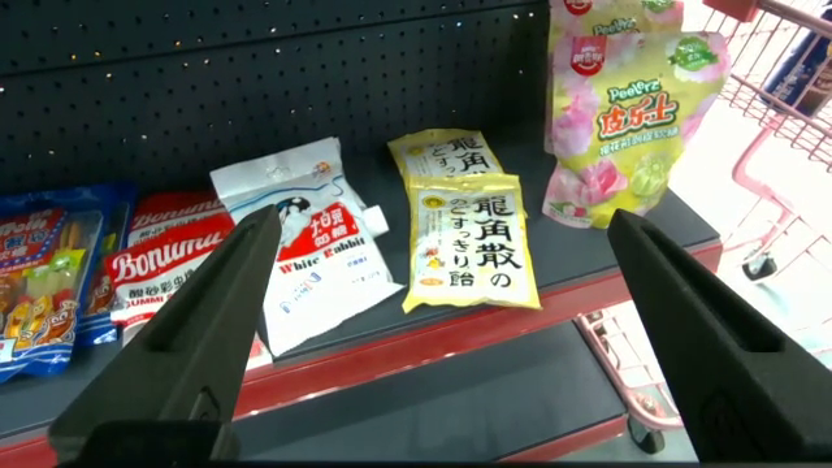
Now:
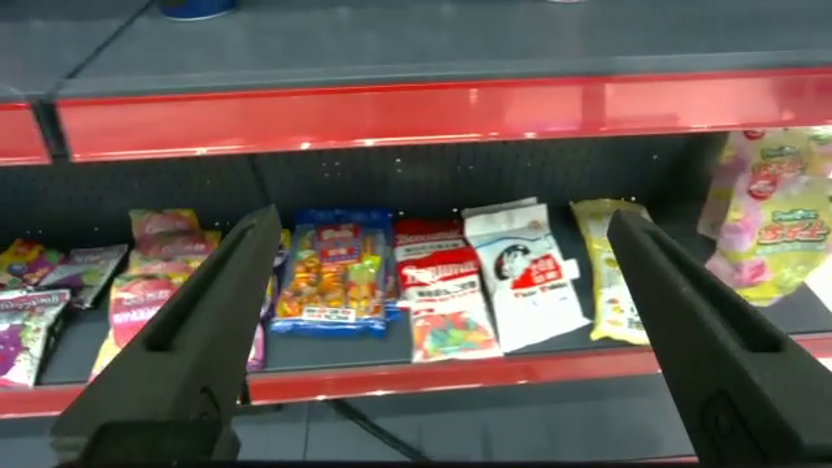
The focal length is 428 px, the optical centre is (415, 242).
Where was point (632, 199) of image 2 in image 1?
[465, 125]
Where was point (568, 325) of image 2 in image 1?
[371, 298]
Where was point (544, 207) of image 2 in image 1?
[333, 141]
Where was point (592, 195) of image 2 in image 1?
[414, 127]
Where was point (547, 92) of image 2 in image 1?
out of view
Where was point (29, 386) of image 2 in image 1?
out of view
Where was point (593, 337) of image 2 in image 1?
[405, 308]
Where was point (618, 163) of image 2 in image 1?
[429, 74]
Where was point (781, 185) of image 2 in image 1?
[611, 50]
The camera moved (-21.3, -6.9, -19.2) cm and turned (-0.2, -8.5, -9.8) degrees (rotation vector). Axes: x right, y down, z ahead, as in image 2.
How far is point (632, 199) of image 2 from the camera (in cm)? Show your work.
Same point in image 1: (465, 125)
Lens distortion: small
Corrected for the turn = (465, 125) rotated by (0.2, 8.5, 9.8) degrees = (551, 136)
Disparity in x = 551 − 632 = -81 px
Pixels from centre = 551 − 415 = 136 px
Depth = (focal length × move right − pixels from centre × move ahead) ÷ disparity = (428 × (-21.3) − 136 × (-19.2)) ÷ (-81) = (-9116.4 − (-2611.2)) ÷ (-81) = -6505.2 ÷ (-81) = 80.3 cm
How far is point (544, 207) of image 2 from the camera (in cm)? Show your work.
Same point in image 1: (333, 141)
Lens distortion: small
Corrected for the turn = (333, 141) rotated by (0.2, 8.5, 9.8) degrees = (415, 134)
Disparity in x = 415 − 544 = -129 px
Pixels from centre = 415 − 415 = 0 px
Depth = (focal length × move right − pixels from centre × move ahead) ÷ disparity = (428 × (-21.3) − 0 × (-19.2)) ÷ (-129) = (-9116.4 − 0) ÷ (-129) = -9116.4 ÷ (-129) = 70.7 cm
